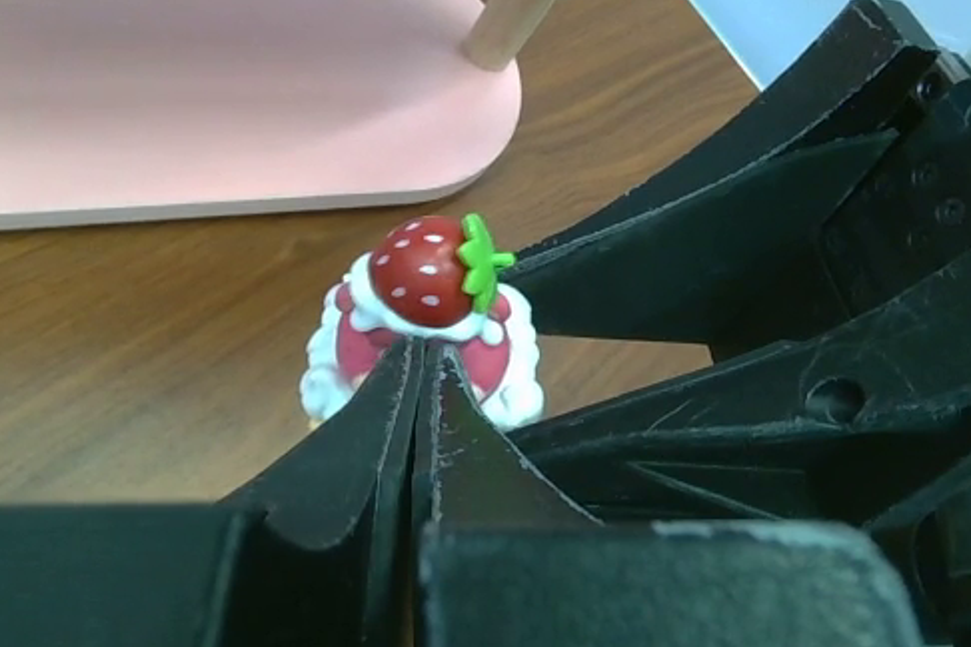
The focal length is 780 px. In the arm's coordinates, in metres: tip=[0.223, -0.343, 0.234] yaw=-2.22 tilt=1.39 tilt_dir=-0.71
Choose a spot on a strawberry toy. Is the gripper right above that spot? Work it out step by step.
Strawberry toy: at (426, 282)
Going straight down, the gripper lands at: (246, 548)
Error right in the image ≈ -0.006 m (measured in the arm's xy plane; from this camera angle, the point appears right of the landing spot)
Error up in the image ≈ 0.008 m
Image right, in the arm's axes = (cos(yaw), sin(yaw)) = (cos(-2.22), sin(-2.22)) = (-0.605, -0.797)
Image up, in the arm's axes = (-sin(yaw), cos(yaw)) = (0.797, -0.605)
Move = error right × image right + error up × image up = -0.006 × (-0.605, -0.797) + 0.008 × (0.797, -0.605) = (0.010, 0.000) m
Goal = tip + move = (0.223, -0.343) + (0.010, 0.000) = (0.233, -0.343) m
Length of the move = √(0.010² + 0.000²) = 0.010 m
Lined up (within 0.02 m)? 0.010 < 0.02, so yes
